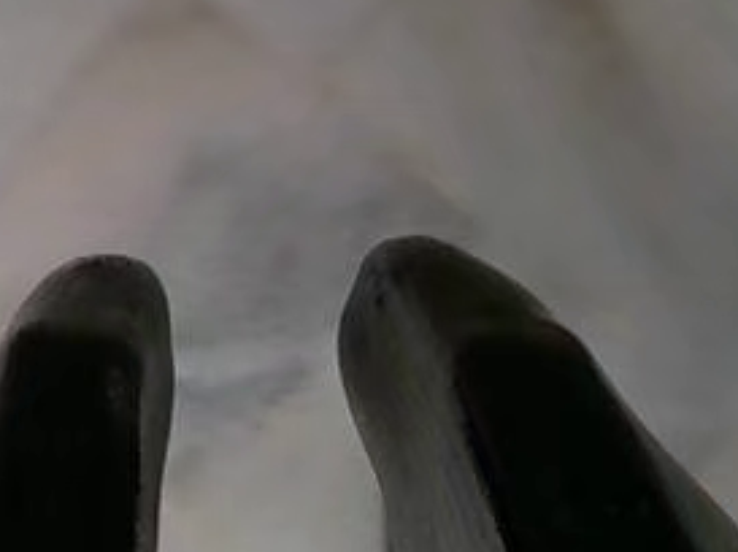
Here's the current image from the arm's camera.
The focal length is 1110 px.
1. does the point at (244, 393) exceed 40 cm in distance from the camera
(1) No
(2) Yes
2
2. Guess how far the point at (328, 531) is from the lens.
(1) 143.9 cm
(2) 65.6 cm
2
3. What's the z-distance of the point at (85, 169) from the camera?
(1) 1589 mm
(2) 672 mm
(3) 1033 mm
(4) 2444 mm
2
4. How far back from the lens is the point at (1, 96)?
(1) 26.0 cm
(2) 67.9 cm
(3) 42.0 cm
2
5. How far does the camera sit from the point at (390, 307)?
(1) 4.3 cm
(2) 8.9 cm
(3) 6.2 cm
2
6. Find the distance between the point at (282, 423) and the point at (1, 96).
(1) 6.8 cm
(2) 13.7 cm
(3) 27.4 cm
3
